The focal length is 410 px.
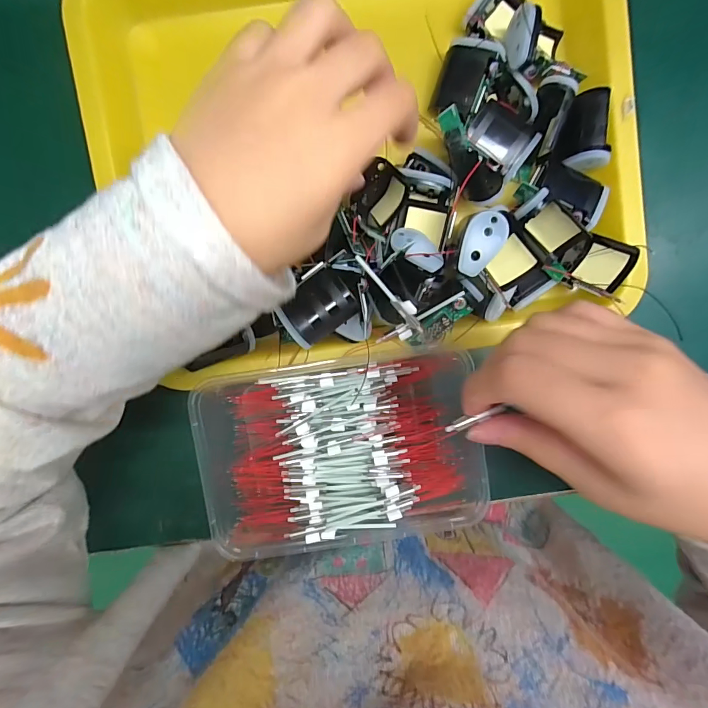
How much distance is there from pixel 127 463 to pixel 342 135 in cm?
26.3

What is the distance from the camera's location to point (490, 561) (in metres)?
0.25

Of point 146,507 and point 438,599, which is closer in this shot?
point 438,599

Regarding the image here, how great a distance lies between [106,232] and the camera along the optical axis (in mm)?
136

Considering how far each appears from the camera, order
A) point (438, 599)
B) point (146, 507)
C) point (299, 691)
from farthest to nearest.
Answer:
point (146, 507)
point (438, 599)
point (299, 691)

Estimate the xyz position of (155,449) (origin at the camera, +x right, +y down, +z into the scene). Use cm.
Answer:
(-14.3, 6.9, 29.3)

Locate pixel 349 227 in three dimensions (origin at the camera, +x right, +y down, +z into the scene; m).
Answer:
(-0.002, -0.077, 0.247)

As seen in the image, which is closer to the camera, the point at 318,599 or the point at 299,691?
the point at 299,691

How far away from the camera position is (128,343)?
0.485ft

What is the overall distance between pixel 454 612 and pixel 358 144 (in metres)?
0.23

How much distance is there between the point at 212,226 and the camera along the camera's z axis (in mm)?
134

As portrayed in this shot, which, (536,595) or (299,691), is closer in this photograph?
(299,691)

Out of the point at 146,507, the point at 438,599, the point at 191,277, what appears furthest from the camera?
the point at 146,507

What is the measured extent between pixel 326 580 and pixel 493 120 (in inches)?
11.75

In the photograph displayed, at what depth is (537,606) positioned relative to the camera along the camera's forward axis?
216 millimetres

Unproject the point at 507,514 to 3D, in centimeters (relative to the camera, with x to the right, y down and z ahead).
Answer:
(13.4, 14.1, 35.7)

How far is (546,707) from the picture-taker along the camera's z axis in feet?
0.58

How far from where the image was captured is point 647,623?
0.23 metres

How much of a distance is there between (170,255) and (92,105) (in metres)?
0.19

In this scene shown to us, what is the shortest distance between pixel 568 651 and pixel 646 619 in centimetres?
7.3

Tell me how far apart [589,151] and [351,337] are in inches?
7.27

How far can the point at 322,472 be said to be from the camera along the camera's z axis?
25.9 cm

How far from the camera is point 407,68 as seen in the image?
26.8 cm
